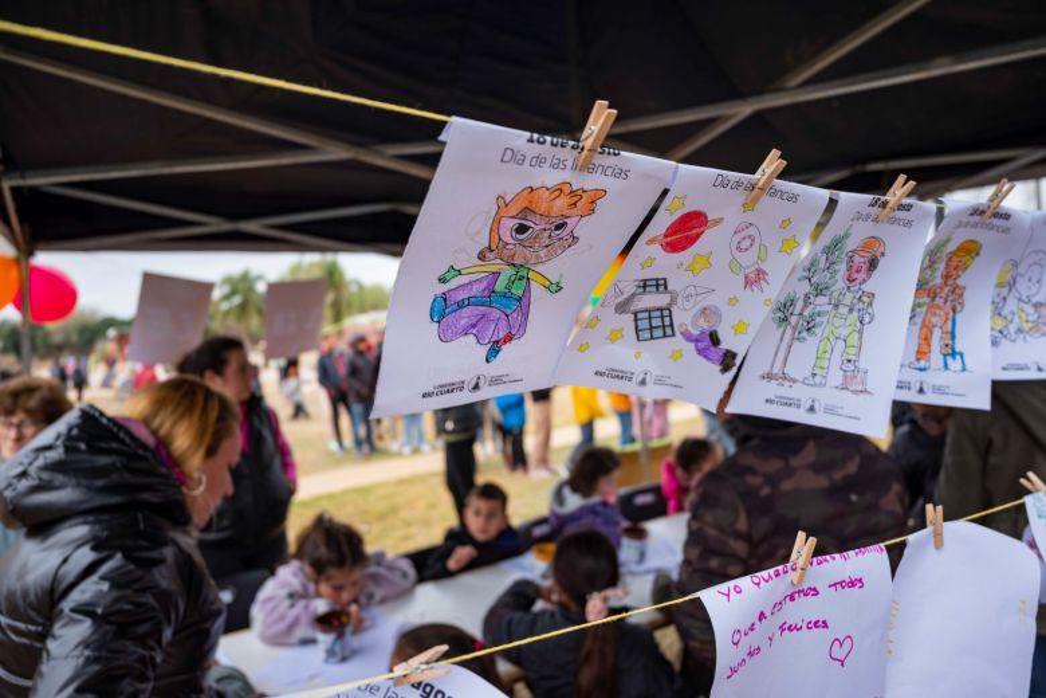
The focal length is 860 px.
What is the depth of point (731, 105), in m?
2.675
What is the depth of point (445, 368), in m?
1.306
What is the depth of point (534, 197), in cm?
125.0
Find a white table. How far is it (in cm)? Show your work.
Pixel: (416, 611)
Edge pixels: (223, 659), (681, 546)
Span in pixels = sqrt((681 - 223)^2 + (659 - 546)^2) = 472 px
True span ≈ 149.7 cm
Depth = focal length * true span / span in pixels = 860 * 149.7 / 472 = 272.8 cm
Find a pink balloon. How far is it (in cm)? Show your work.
Pixel: (48, 294)
Edge pixels: (40, 265), (55, 321)
Span in pixels = sqrt((55 - 40)^2 + (321 - 265)^2) = 58 px
True span ≈ 25.0 cm
Depth = focal length * true span / span in pixels = 860 * 25.0 / 58 = 370.7 cm
